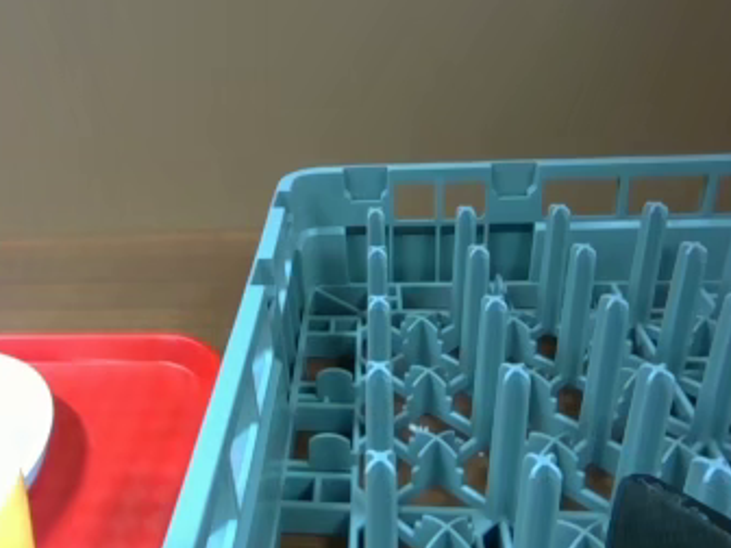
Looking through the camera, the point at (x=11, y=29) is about five hundred thirty-eight millimetres away.
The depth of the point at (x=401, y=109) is five hundred seventy-seven millimetres.
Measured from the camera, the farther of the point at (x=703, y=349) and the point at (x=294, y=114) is the point at (x=294, y=114).
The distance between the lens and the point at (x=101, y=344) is four hundred forty-seven millimetres.
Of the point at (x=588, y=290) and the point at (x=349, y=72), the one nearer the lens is the point at (x=588, y=290).
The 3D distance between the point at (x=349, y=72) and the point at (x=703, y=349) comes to three hundred eighteen millimetres.
